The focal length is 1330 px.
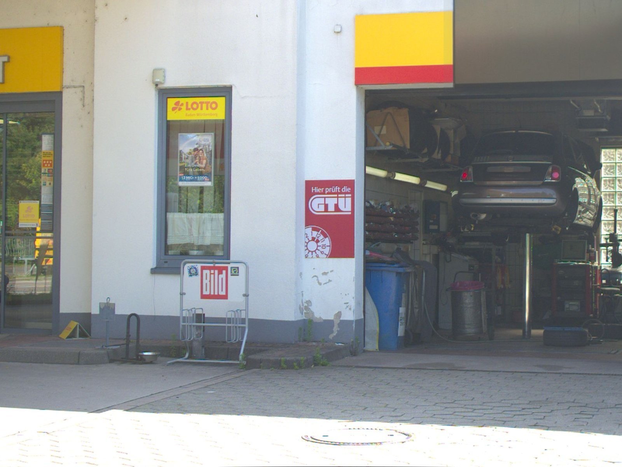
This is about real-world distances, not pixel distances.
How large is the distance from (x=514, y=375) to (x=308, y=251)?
3.04 metres

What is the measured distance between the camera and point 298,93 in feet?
50.5

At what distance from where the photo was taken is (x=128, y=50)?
52.6ft

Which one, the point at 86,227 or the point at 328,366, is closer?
the point at 328,366

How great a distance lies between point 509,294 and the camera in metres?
21.6

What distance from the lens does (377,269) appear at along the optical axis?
15893 millimetres

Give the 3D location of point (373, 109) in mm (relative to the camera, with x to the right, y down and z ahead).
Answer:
(732, -1433, 15561)

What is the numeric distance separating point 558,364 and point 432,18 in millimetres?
4113

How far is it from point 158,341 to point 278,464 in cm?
767

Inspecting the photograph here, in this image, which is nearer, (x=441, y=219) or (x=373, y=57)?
(x=373, y=57)

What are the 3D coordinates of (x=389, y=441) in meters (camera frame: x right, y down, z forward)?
(0.55, 1.44, 9.30)

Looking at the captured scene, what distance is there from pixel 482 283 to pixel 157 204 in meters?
4.81

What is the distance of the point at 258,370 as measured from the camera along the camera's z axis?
45.8ft

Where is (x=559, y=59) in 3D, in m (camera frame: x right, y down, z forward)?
(2.75, -1.91, 14.66)

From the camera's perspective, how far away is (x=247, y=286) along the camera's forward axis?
570 inches

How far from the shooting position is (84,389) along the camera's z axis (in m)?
12.5

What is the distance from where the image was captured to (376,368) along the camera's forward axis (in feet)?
46.6

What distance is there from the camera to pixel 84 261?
16.5 metres

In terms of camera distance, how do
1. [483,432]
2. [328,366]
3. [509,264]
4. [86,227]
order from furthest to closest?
[509,264] > [86,227] > [328,366] > [483,432]

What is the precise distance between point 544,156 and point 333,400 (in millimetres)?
6888

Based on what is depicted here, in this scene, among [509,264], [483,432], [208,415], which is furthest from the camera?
[509,264]

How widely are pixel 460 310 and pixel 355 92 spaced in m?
6.24
